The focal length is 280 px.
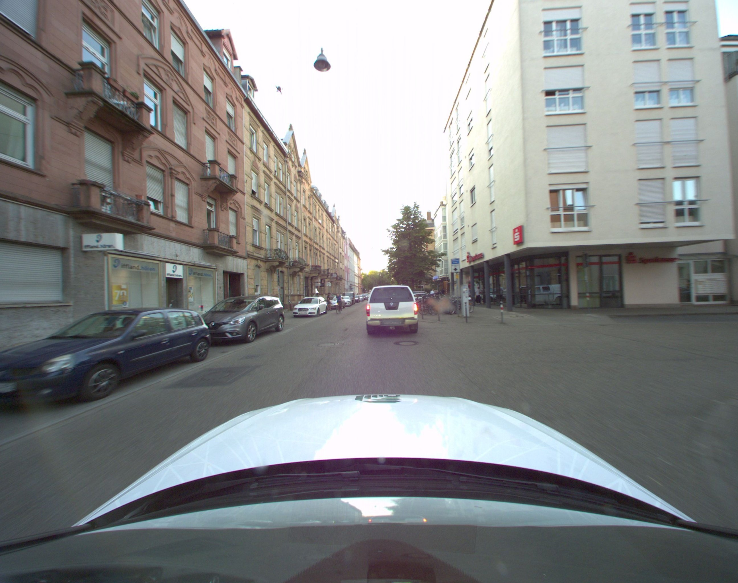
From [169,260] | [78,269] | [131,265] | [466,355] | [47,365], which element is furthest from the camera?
[169,260]

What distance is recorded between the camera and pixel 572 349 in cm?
665

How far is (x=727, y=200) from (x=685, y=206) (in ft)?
18.4

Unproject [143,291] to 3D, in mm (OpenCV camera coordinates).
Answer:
(-9653, 71, 11555)

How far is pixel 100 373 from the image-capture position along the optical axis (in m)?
4.55

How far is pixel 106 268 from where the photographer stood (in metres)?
9.33

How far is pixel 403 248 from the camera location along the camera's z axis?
39304 millimetres

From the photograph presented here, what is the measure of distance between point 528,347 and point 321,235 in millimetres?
39529

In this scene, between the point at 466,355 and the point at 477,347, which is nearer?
the point at 466,355

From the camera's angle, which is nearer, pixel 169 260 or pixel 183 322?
pixel 183 322

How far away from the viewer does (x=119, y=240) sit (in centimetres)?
862

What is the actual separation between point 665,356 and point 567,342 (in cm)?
189

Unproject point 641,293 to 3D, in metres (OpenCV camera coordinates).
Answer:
(14.61, 0.17, 15.10)

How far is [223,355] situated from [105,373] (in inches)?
126

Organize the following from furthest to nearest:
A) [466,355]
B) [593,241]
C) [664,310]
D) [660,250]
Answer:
[660,250], [664,310], [593,241], [466,355]

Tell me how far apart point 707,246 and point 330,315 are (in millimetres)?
22759

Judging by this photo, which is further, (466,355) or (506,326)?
(506,326)

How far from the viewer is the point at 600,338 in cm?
789

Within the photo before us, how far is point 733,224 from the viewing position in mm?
15008

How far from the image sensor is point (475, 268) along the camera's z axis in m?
24.3

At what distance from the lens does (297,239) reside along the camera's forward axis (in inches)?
1219

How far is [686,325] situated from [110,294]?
66.9 ft

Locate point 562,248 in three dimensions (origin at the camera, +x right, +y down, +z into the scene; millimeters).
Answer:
(9668, -2068, 14155)
